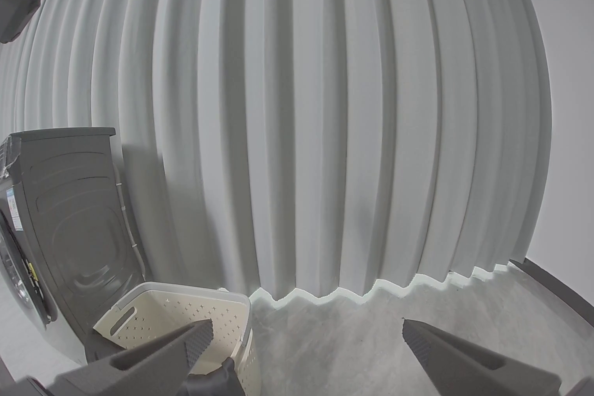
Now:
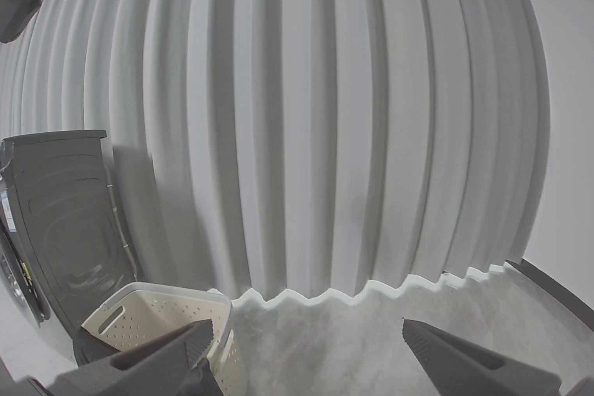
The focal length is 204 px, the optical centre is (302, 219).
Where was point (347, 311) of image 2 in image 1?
[357, 309]
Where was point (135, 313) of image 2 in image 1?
[147, 314]
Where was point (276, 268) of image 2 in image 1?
[286, 267]
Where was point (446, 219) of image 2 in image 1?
[453, 219]
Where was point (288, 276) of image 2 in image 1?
[298, 275]
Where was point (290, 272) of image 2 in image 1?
[300, 272]
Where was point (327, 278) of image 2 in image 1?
[336, 277]
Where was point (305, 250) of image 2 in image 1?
[315, 249]
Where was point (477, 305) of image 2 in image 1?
[482, 303]
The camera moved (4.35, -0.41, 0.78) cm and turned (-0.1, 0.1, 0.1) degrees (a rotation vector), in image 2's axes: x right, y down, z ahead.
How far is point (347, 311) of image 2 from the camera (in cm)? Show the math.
Match in image 1: (357, 309)
Lens distortion: too large to triangulate
Depth by eye ≈ 86.9 cm
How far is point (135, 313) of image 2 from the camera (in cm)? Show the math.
Match in image 1: (147, 314)
Lens distortion: too large to triangulate
Depth by eye ≈ 48.2 cm
